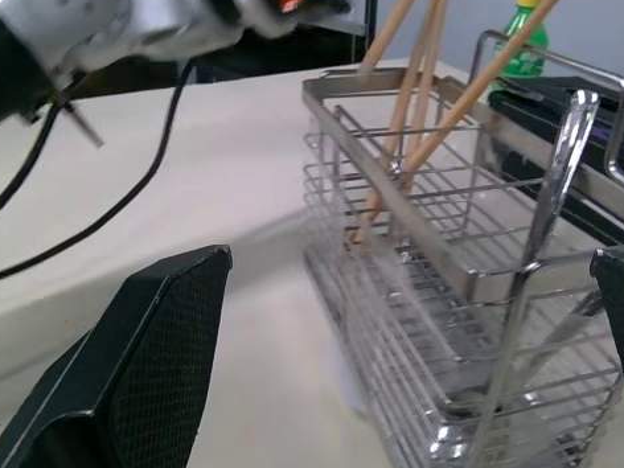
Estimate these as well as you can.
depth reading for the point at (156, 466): 6.8 cm.
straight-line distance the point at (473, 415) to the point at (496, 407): 0.9 cm.
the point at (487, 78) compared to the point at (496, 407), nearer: The point at (496, 407).
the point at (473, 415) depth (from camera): 18.8 cm.
